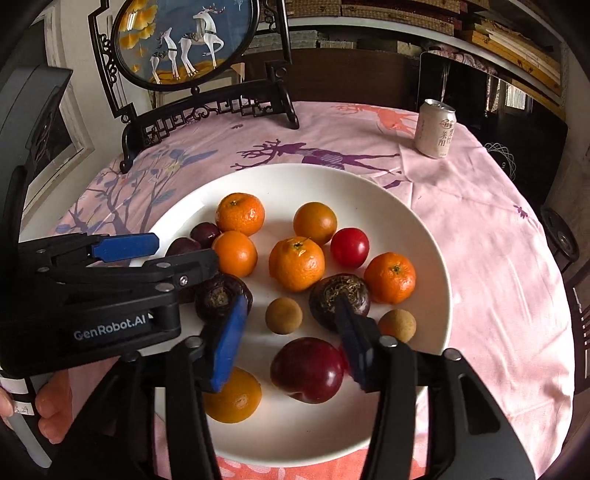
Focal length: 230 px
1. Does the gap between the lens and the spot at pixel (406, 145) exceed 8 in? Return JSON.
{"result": true}
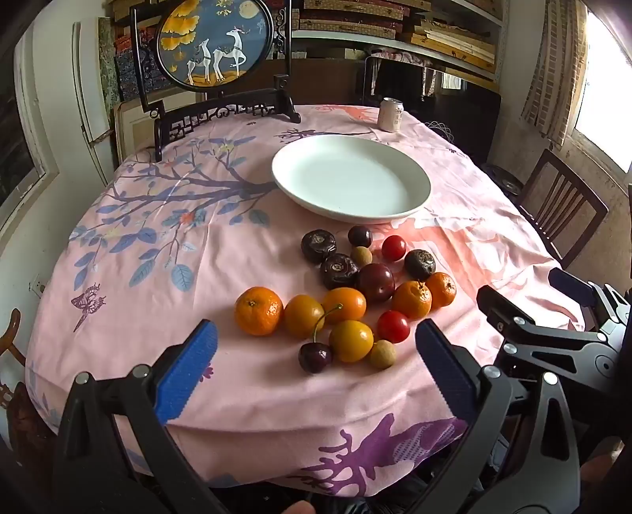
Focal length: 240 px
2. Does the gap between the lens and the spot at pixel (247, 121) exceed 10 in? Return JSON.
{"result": true}
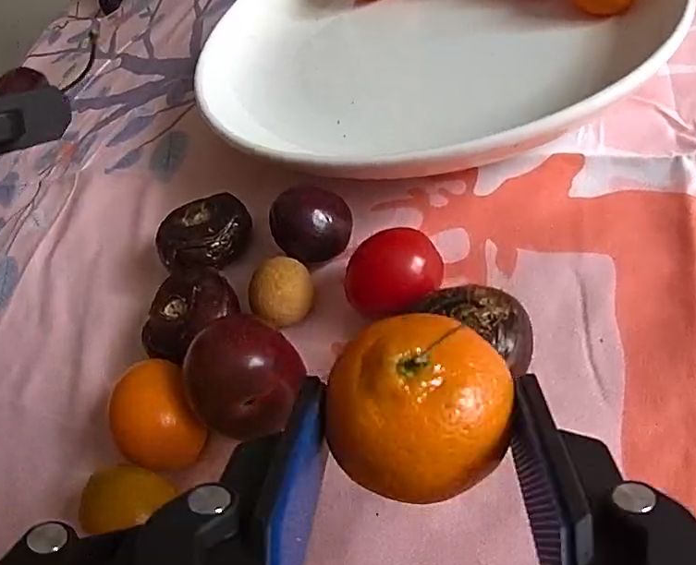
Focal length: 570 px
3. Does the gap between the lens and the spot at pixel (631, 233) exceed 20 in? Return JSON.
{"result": false}
